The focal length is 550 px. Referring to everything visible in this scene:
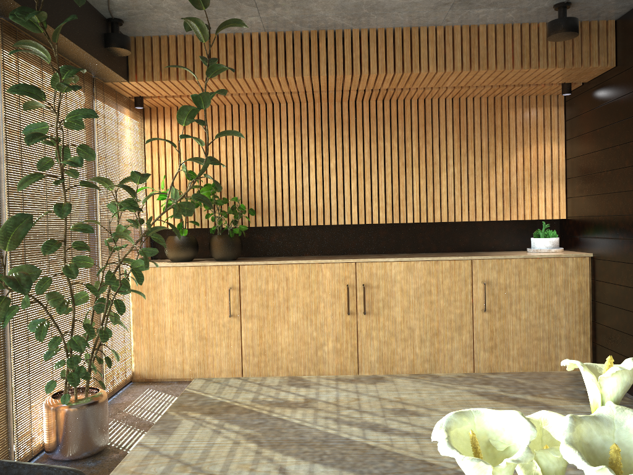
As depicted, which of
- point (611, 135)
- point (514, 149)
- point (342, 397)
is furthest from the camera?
point (514, 149)

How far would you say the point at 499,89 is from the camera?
595cm

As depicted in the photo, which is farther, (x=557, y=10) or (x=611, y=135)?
(x=611, y=135)

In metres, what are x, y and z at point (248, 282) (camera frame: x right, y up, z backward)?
(-0.72, -0.48, -5.82)

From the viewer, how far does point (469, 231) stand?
21.5ft

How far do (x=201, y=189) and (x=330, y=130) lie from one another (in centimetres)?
163

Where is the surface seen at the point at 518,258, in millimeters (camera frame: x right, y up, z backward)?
(2123, -218, -5766)

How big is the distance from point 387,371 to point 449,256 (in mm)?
1388

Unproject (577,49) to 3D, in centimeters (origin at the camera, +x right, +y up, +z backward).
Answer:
(246, 177, -516)

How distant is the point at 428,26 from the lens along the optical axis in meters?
5.19

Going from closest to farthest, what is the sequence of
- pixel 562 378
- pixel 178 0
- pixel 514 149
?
pixel 562 378, pixel 178 0, pixel 514 149

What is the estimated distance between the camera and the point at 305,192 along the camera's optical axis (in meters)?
6.39

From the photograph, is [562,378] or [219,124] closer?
[562,378]

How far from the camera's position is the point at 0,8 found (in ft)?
11.4

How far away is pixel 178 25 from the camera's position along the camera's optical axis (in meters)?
5.02

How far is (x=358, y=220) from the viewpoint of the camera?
659 centimetres

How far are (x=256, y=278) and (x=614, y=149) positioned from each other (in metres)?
3.75

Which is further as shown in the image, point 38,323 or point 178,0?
point 178,0

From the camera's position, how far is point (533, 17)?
5.04m

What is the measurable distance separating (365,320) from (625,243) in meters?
2.59

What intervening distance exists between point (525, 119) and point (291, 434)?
18.0 feet

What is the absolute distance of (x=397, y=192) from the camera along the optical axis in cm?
637

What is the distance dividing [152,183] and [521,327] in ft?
14.6
